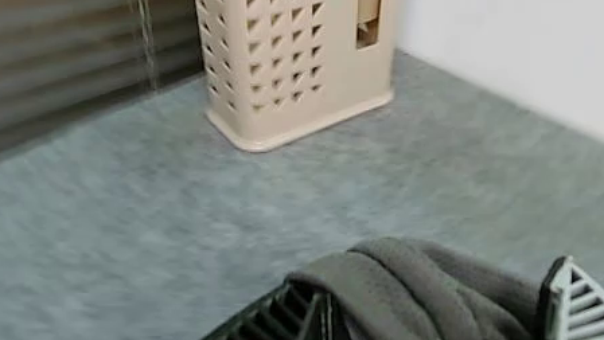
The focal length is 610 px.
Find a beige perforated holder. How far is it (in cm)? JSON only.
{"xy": [296, 26], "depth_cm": 39.5}
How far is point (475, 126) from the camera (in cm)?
48.6
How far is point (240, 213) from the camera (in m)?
0.382
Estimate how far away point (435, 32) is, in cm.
55.3
